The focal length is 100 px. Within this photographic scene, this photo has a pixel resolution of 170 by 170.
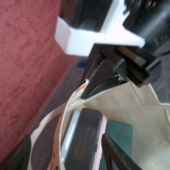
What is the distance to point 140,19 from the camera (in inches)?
5.02

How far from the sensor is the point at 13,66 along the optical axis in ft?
1.30

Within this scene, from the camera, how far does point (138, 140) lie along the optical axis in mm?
287

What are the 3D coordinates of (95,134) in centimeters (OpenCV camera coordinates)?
(2.7, 13.7, 29.5)

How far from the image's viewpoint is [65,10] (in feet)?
0.21

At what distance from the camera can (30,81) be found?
0.48m

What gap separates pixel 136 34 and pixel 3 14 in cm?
48.8

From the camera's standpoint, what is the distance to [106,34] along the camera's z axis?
85 millimetres

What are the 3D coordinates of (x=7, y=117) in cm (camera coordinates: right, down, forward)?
(-38.8, 15.5, 41.1)

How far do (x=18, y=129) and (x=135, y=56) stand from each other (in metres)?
0.62

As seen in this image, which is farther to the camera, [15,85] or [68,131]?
[15,85]

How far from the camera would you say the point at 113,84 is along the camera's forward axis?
0.17 metres

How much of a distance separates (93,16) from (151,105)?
0.21 meters

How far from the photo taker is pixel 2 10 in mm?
323

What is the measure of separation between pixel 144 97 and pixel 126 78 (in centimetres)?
8.6

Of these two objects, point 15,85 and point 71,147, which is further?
point 15,85

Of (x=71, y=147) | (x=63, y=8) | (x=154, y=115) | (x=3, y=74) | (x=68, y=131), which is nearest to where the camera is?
(x=63, y=8)
